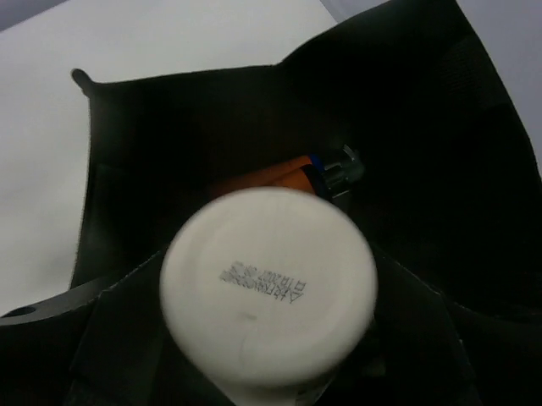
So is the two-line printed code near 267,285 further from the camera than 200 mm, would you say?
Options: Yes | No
No

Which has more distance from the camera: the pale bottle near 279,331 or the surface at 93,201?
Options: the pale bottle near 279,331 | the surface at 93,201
the surface at 93,201

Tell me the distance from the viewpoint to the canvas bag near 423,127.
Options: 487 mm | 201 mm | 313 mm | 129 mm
201 mm

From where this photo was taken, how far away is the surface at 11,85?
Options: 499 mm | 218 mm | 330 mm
499 mm

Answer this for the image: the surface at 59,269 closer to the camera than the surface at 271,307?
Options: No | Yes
No

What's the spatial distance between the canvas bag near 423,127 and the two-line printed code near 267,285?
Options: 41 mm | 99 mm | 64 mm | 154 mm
154 mm

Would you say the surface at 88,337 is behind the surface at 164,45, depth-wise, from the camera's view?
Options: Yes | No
No

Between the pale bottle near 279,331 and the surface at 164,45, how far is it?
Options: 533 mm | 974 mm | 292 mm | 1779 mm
533 mm

